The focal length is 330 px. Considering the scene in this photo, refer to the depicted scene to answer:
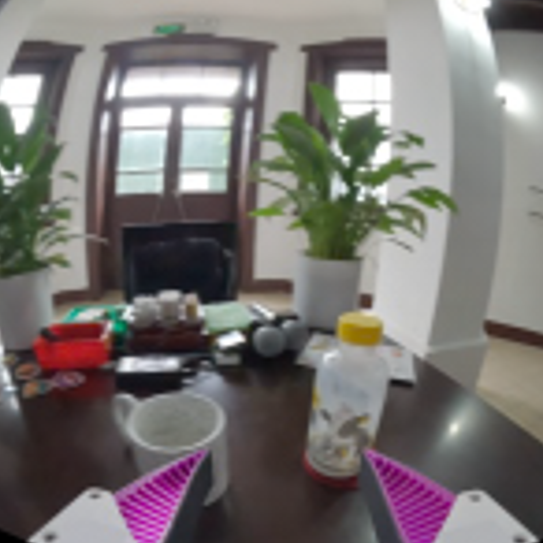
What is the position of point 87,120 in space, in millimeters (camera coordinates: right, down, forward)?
(-1978, -1735, 2818)

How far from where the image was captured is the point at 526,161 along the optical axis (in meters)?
2.26

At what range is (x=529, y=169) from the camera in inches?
88.38

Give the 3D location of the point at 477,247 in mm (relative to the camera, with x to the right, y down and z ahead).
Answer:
(888, -141, 1210)

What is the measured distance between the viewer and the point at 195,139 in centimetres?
350.8

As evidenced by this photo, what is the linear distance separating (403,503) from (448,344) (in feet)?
4.64

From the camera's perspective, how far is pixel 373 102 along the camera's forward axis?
308.3 centimetres

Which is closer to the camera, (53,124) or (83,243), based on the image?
(53,124)

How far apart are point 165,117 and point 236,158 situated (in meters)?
1.00

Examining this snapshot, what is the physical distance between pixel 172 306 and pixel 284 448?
14.57 inches

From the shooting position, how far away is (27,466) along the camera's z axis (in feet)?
0.78

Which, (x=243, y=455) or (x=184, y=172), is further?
(x=184, y=172)

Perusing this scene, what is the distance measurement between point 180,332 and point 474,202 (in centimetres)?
124.6

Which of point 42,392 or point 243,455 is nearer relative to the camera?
point 243,455

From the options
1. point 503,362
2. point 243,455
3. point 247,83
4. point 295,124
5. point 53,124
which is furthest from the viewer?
point 247,83

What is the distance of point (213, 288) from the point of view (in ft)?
3.54

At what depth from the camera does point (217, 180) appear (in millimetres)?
3682

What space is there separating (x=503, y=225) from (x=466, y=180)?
1.96m

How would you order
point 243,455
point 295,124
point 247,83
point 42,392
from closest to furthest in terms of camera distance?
point 243,455 < point 42,392 < point 295,124 < point 247,83

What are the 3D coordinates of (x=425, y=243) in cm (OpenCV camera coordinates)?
(63.3, -13.5, 124.2)

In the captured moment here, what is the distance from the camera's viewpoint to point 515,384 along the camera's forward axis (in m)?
1.70

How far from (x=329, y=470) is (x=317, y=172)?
22.43 inches

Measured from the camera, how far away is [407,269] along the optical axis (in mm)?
1347
